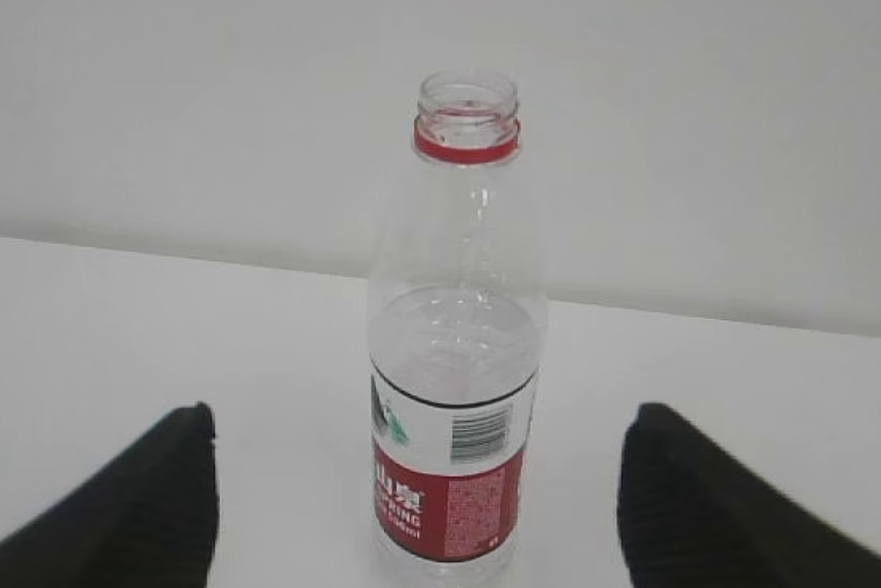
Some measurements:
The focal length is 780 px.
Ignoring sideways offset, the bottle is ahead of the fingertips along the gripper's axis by 12 centimeters.
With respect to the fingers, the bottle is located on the right.
